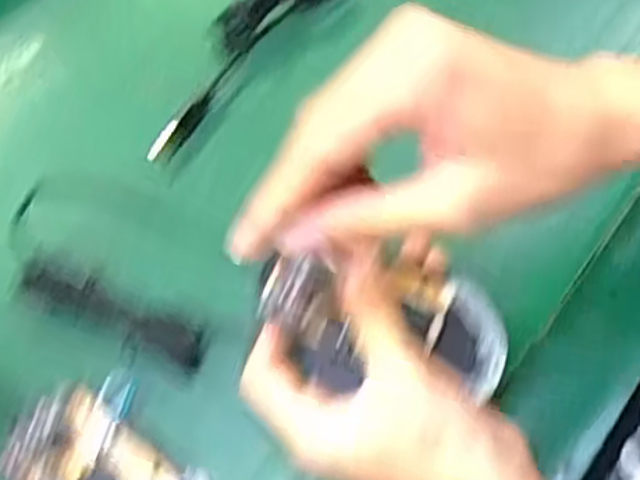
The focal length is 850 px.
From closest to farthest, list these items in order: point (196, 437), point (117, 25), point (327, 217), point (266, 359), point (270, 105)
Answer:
1. point (327, 217)
2. point (266, 359)
3. point (196, 437)
4. point (270, 105)
5. point (117, 25)

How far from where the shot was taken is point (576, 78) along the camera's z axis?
0.952ft

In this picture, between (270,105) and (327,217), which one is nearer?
(327,217)

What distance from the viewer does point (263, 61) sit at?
0.508 metres

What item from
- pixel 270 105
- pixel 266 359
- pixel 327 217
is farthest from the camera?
pixel 270 105

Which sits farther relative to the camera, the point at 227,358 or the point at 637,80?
the point at 227,358

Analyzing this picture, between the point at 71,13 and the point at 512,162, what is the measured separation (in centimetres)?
89.9

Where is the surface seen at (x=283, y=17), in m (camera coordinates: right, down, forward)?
(-0.022, -0.131, 0.495)

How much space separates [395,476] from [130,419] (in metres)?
0.143

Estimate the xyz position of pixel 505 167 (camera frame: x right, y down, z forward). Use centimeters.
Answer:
(6.1, -2.4, 27.5)

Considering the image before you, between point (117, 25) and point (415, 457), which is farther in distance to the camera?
point (117, 25)

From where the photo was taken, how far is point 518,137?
274 mm

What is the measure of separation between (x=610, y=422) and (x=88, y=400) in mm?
248

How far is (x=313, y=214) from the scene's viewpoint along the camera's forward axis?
289 millimetres

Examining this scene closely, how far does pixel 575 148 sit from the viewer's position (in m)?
0.281

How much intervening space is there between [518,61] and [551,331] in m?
0.185

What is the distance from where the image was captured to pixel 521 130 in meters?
0.274

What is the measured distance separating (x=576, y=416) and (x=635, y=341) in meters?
0.049

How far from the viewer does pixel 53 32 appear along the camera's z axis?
0.967m

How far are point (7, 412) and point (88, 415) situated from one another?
0.136ft

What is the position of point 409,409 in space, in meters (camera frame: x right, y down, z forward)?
(0.036, 0.068, 0.343)

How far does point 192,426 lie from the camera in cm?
42.0

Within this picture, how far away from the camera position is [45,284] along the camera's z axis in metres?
0.438
